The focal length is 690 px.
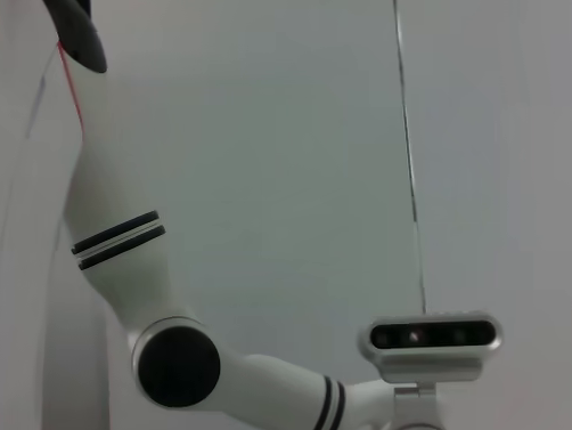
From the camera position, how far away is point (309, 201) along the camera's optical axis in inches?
33.86

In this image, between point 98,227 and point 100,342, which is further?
point 100,342

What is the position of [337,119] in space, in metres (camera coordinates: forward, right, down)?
(0.872, 0.065, -0.121)

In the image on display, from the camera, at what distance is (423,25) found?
878 millimetres

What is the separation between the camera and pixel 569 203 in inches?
32.81

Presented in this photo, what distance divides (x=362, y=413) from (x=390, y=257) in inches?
13.40

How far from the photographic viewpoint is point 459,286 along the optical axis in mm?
835

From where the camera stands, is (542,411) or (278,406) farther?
(542,411)

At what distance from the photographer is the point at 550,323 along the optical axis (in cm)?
82.0

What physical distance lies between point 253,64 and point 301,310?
12.43 inches

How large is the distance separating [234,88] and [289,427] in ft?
1.57

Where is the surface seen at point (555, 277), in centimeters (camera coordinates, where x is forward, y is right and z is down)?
(82.5, 32.1, 7.5)

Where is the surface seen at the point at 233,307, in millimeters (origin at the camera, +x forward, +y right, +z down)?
(840, -65, 113)

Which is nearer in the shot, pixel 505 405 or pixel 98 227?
pixel 98 227

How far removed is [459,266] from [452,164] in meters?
0.13

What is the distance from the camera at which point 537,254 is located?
83.0 centimetres

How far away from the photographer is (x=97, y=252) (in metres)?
0.52

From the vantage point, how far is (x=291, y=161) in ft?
2.84

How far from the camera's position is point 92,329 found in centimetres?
89.4

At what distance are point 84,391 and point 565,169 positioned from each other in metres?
0.66

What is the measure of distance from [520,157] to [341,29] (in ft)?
0.90
